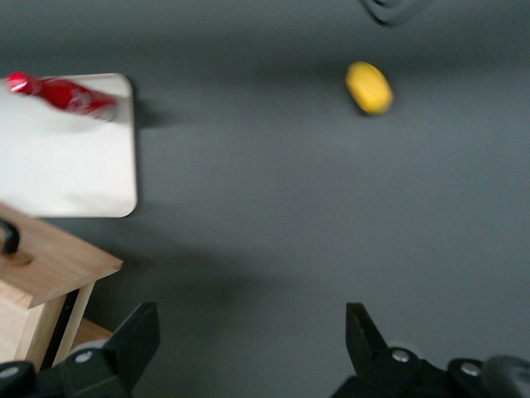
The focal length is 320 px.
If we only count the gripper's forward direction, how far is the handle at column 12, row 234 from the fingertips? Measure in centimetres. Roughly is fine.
18 cm

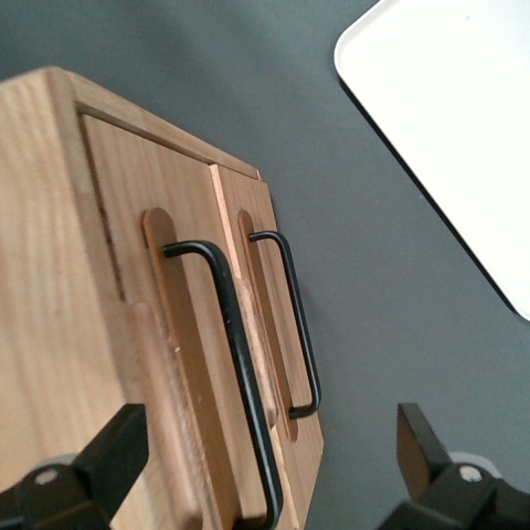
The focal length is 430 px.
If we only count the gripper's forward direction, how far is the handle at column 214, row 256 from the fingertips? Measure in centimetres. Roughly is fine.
8 cm

